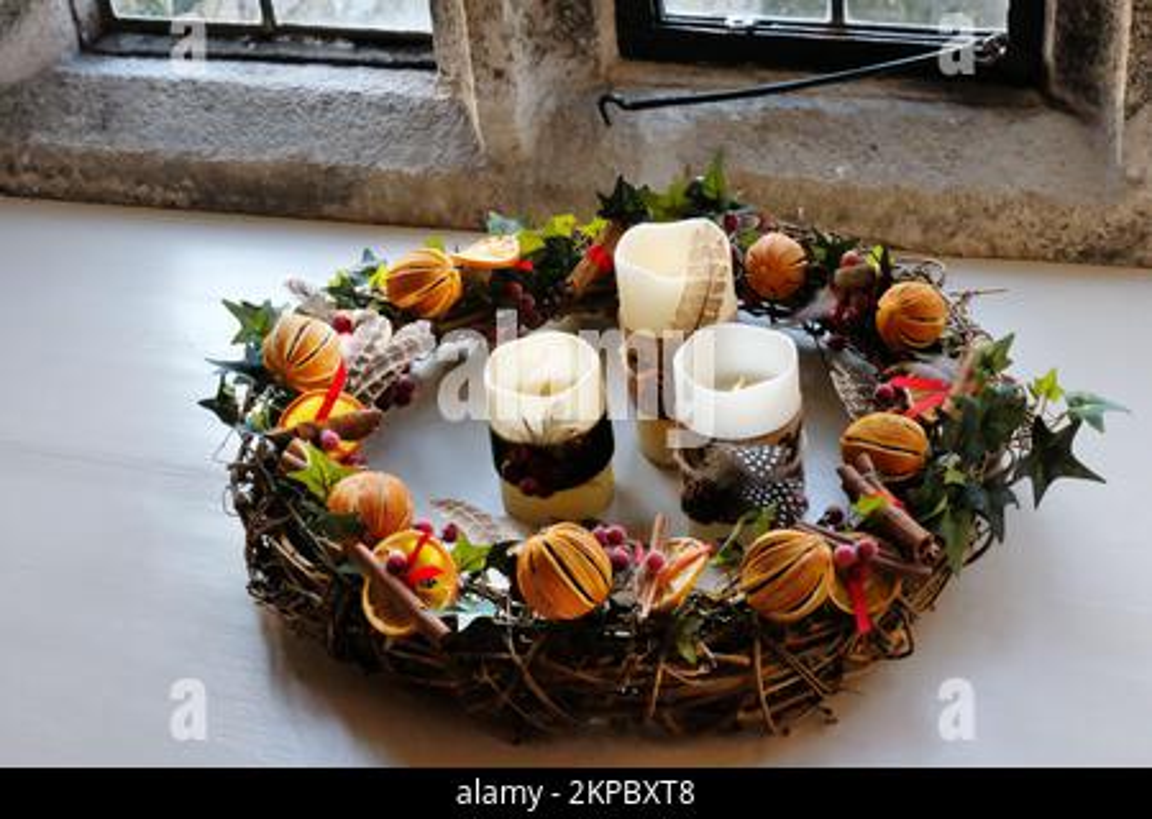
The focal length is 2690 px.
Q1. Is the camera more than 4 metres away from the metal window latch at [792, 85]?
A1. No

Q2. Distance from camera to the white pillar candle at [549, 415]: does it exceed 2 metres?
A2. No

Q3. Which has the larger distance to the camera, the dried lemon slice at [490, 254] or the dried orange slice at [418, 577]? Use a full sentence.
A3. From the camera's viewpoint, the farther of the dried lemon slice at [490, 254] and the dried orange slice at [418, 577] is the dried lemon slice.

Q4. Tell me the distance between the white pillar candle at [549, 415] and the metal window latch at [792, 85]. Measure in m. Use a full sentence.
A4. The 3D distance between the white pillar candle at [549, 415] and the metal window latch at [792, 85] comes to 0.45 metres.

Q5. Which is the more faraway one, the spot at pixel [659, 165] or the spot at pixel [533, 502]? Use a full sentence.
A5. Comparing the spot at pixel [533, 502] and the spot at pixel [659, 165], the more distant object is the spot at pixel [659, 165].

